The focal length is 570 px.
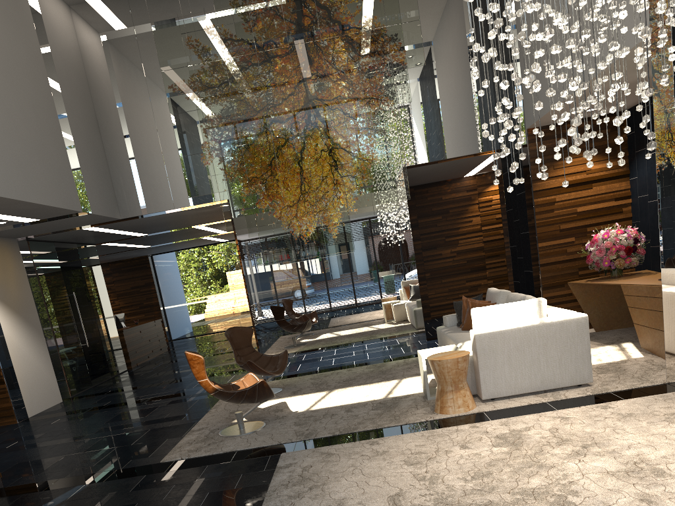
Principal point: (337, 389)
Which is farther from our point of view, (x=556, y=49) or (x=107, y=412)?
(x=107, y=412)

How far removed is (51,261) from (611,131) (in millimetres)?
9308

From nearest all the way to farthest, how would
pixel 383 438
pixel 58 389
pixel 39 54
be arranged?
pixel 383 438 < pixel 39 54 < pixel 58 389

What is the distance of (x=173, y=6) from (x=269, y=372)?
5941 mm

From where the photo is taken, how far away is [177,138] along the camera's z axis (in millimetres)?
8074

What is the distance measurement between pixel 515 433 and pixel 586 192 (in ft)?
16.0

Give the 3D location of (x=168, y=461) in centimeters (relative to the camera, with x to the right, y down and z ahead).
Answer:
(-157, 67, 527)

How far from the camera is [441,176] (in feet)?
36.0

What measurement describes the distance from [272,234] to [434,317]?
5.12m

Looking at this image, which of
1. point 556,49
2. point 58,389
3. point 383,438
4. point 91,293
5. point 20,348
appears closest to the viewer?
point 556,49

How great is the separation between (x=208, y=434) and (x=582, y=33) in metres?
4.61

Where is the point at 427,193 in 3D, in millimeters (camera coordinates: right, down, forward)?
(1868, -4074, 11803)

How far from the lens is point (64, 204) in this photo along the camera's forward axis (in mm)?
7425

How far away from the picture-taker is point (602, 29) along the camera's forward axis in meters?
2.75

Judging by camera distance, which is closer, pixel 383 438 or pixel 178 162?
pixel 383 438

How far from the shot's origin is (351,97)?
790cm

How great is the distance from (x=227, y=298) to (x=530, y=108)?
12.8 metres

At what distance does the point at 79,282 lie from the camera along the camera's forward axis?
36.9 feet

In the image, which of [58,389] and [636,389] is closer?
[636,389]

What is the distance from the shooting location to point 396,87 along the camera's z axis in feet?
28.6

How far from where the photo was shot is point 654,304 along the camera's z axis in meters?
5.90

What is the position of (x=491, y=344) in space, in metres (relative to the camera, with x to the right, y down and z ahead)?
(1.41, -0.41, 5.20)

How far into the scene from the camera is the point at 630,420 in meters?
4.22
